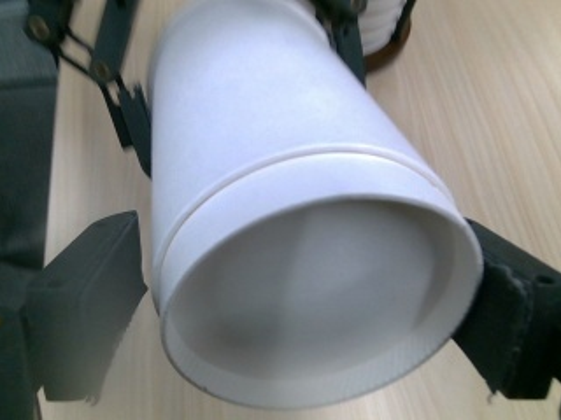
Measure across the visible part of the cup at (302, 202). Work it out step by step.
Physical size: about 5.7 cm
Opposite edges: (151, 206), (452, 199)
Size in pixels = sqrt((452 - 151)^2 + (206 - 199)^2) = 301 px
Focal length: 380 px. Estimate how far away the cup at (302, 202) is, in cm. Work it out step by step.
Depth = focal length * physical size / size in pixels = 380 * 5.7 / 301 = 7.2 cm
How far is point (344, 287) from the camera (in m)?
0.079
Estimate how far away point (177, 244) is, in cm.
6.6
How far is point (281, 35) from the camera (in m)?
0.094
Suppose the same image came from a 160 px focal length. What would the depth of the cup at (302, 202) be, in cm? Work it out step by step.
Depth = focal length * physical size / size in pixels = 160 * 5.7 / 301 = 3.0 cm
